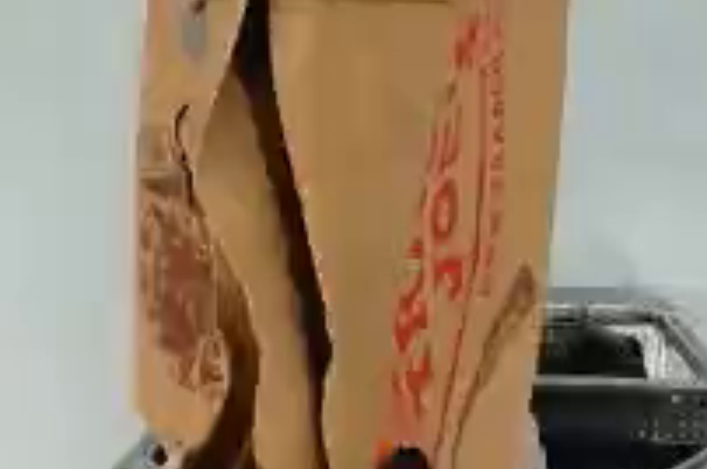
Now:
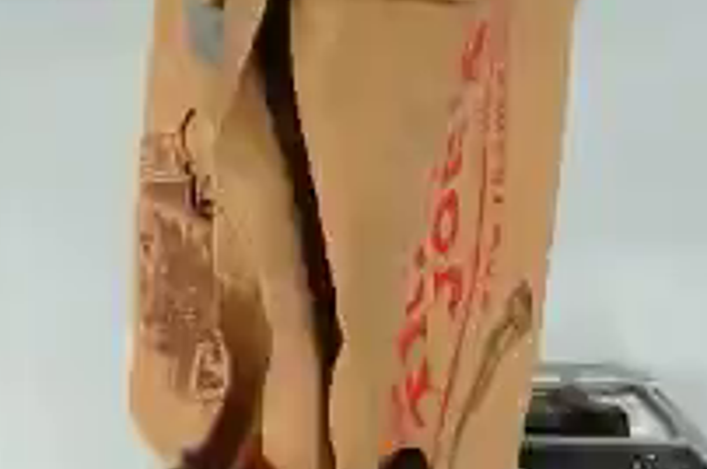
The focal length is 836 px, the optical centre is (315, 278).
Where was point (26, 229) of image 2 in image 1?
out of view
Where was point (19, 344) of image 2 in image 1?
out of view
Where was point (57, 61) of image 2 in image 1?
out of view
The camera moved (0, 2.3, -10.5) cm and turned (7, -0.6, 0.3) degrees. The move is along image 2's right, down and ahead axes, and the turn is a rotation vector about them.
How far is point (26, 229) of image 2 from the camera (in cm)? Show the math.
Match in image 1: out of view, so can't triangulate
Estimated depth ≈ 129.4 cm
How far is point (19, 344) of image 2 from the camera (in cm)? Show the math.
Match in image 1: out of view, so can't triangulate
Estimated depth ≈ 133.2 cm
